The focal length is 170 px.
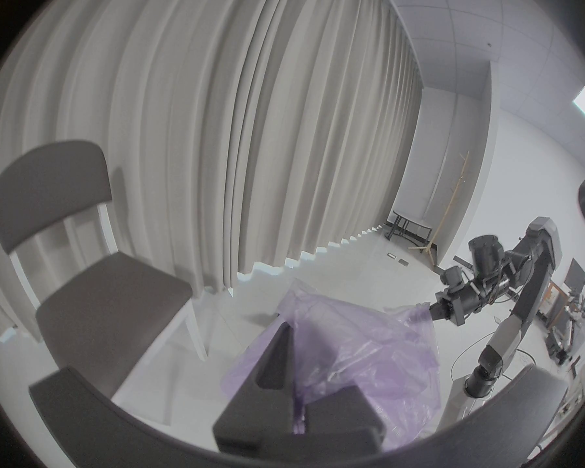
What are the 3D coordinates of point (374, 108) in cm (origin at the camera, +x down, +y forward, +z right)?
(-114.0, 120.4, 73.5)

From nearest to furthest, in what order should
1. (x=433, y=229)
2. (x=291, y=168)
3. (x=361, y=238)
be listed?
1. (x=291, y=168)
2. (x=361, y=238)
3. (x=433, y=229)

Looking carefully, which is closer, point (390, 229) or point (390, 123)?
point (390, 123)

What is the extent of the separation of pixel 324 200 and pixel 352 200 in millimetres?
466

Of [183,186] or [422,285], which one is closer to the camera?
[183,186]

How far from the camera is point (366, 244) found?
202.5 centimetres

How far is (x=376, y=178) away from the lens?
1762 millimetres

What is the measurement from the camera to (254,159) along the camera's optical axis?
2.576 ft

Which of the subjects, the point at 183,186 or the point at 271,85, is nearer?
the point at 183,186

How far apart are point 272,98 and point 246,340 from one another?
1153mm

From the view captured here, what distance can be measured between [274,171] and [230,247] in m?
0.471

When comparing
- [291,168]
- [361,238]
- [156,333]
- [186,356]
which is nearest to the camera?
[156,333]

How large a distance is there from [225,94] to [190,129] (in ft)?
0.638

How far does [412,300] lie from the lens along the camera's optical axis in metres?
1.165

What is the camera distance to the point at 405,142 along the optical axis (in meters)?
2.087

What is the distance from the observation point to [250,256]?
103.2 centimetres

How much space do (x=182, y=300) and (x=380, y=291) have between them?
135.2 cm

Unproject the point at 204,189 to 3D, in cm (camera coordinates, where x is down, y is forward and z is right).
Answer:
(-19.6, 67.7, -38.8)

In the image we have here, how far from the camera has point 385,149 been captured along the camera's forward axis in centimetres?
165.9

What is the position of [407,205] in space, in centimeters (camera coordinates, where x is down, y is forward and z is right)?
(-53.6, 273.1, 214.3)

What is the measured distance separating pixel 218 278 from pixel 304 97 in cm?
109.8

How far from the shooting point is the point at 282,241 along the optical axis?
1.111 meters

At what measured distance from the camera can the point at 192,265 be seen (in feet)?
2.374
